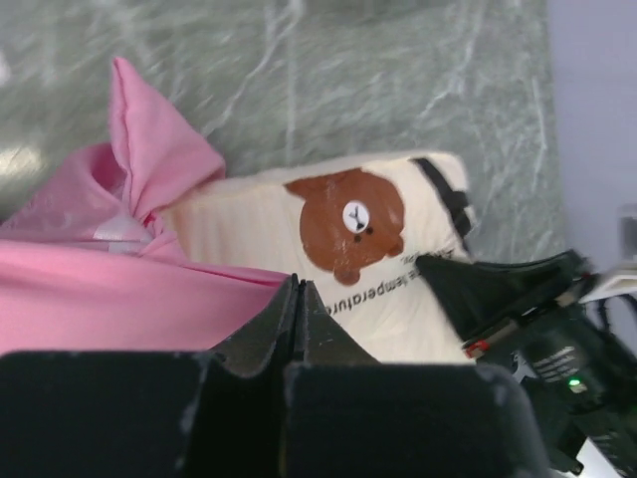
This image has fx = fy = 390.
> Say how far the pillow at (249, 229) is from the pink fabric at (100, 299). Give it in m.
About 0.118 m apart.
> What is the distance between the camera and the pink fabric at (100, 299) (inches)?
Close to 7.3 in.
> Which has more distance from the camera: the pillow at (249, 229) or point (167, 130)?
The pillow at (249, 229), it's more distant.
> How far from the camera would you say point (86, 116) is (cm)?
I'd say 28.0 cm.
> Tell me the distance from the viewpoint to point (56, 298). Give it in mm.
The camera is 183 mm from point (56, 298).
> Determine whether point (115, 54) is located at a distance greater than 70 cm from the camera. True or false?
false
